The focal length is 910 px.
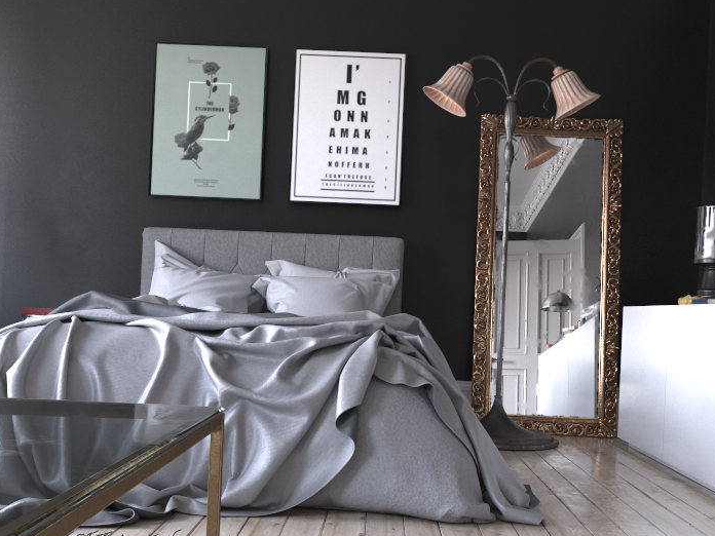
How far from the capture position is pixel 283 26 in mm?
6491

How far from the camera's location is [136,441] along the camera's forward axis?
1.33m

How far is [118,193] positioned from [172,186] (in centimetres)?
39

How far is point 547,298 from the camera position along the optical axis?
6214 mm

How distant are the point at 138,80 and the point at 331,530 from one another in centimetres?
426

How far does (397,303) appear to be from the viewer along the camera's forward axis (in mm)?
6219

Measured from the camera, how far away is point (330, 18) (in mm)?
6483

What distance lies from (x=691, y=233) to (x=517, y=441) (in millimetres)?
2143

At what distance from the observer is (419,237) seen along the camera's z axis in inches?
251

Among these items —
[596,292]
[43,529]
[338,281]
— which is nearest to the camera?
[43,529]

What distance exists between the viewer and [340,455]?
11.2 feet

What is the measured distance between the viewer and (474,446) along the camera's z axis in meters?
3.57

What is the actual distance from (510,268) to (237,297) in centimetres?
188

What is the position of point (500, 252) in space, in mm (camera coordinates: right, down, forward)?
(987, -108, 6262)

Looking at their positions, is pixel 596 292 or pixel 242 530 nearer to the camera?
pixel 242 530

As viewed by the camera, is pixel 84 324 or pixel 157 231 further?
pixel 157 231

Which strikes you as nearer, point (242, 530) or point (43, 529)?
point (43, 529)

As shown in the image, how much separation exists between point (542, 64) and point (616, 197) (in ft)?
3.51

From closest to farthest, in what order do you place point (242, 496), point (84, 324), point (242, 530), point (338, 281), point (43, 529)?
point (43, 529), point (242, 530), point (242, 496), point (84, 324), point (338, 281)

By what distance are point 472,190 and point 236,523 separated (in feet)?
12.2

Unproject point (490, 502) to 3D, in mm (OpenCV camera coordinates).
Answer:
(521, 919, 3513)

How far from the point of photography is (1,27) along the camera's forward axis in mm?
6536

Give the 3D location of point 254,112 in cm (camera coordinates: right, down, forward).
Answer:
(-72, -108, 641)
